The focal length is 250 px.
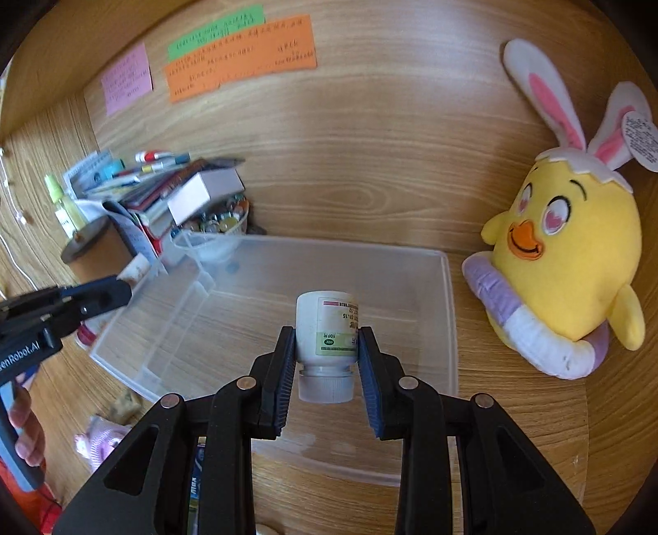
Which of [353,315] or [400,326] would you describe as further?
[400,326]

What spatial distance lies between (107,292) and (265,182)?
0.758 feet

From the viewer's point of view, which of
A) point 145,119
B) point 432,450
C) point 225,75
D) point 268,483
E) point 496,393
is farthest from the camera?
point 145,119

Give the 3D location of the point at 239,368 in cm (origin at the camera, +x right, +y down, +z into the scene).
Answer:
(-7.6, 8.6, 20.8)

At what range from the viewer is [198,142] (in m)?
0.280

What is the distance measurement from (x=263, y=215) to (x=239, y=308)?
14.0 cm

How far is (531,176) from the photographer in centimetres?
14.6

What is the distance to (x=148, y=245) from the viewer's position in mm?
280

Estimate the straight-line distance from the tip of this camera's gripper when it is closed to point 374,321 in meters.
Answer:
0.112

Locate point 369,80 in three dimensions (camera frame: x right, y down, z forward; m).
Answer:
(0.043, -0.181, 0.186)

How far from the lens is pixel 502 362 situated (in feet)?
0.588

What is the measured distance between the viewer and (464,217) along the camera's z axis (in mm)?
255

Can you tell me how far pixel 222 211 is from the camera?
0.943 ft

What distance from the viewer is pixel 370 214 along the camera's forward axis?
0.291m

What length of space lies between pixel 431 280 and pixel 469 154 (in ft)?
0.451

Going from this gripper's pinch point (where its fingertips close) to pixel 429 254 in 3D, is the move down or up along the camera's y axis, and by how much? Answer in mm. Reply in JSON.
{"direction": "up", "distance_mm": 50}

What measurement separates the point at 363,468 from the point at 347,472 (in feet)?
0.039

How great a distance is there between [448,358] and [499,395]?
0.102 m

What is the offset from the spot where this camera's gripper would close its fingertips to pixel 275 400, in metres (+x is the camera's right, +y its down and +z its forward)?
(-0.017, 0.004, -0.056)

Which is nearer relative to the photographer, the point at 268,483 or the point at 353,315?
the point at 353,315

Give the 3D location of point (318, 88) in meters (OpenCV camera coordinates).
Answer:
(-0.005, -0.183, 0.205)

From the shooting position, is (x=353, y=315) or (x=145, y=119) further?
(x=145, y=119)

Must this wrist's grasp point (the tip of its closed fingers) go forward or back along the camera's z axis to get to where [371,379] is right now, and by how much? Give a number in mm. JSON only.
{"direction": "back", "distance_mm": 47}

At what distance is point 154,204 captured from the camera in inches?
10.02

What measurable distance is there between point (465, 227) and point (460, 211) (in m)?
0.023

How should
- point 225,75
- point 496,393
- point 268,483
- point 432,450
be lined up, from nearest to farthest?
point 432,450
point 268,483
point 496,393
point 225,75

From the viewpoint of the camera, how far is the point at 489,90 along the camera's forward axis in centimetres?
15.1
